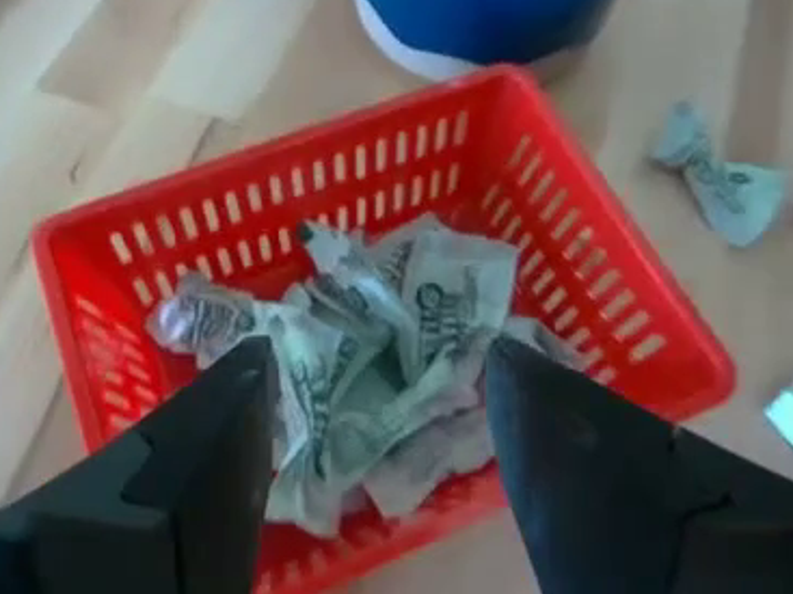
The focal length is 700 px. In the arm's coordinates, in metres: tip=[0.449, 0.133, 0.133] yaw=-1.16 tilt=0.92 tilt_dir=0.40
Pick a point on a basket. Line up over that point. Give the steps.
Basket: pixel (459, 152)
Going straight down, the gripper lands at: (355, 504)
Offset right in the picture ~ 0.037 m
Offset up in the picture ~ 0.109 m
Picture right, in the arm's axes = (cos(yaw), sin(yaw)) = (cos(-1.16), sin(-1.16)) = (0.399, -0.917)
Picture up, in the arm's axes = (-sin(yaw), cos(yaw)) = (0.917, 0.399)
Move = offset right * picture right + offset up * picture up = 0.037 * (0.399, -0.917) + 0.109 * (0.917, 0.399) = (0.115, 0.010) m
New position = tip + move = (0.449, 0.133) + (0.115, 0.010) = (0.564, 0.143) m
Length of the move = sqrt(0.115**2 + 0.010**2) = 0.115 m
Lined up before moving (within 0.02 m)? 0.115 >= 0.02, so no
